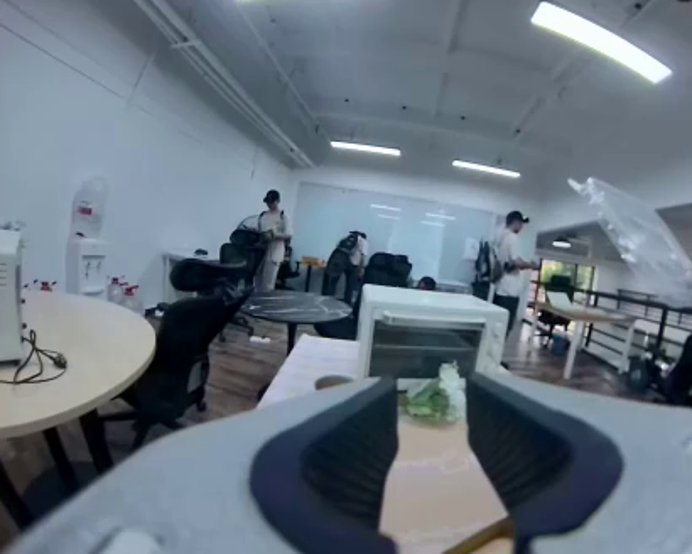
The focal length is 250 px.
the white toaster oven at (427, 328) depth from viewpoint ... 0.7 m
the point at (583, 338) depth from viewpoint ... 2.7 m
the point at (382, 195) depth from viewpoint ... 5.0 m
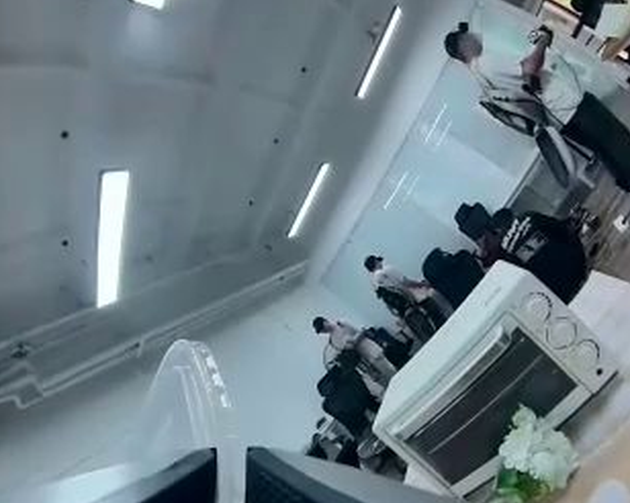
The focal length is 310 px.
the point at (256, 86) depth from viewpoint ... 3.5 m
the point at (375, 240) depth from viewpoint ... 5.2 m
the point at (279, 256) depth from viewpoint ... 5.8 m
